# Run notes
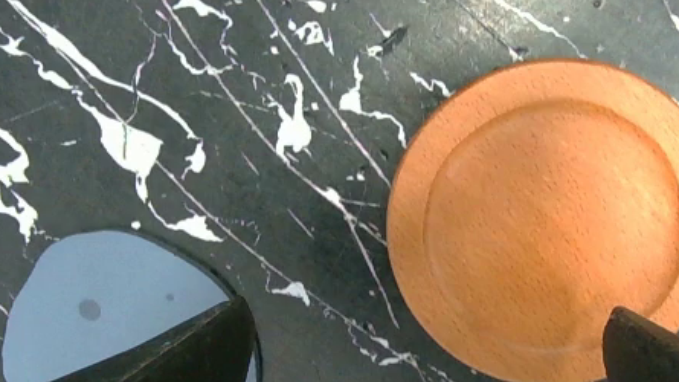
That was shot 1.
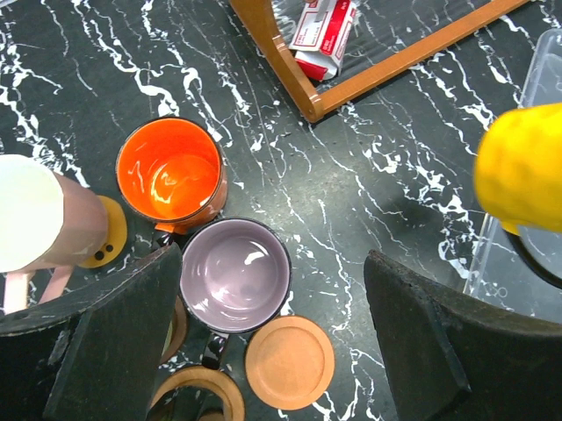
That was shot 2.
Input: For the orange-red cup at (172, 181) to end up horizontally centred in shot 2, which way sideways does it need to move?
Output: right
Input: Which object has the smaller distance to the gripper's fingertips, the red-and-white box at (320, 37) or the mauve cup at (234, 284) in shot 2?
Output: the mauve cup
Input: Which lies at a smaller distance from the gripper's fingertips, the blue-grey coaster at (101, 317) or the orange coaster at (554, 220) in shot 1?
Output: the orange coaster
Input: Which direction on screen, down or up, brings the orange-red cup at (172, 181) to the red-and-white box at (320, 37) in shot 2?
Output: up
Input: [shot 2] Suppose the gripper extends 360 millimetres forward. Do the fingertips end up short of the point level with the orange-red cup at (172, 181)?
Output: no
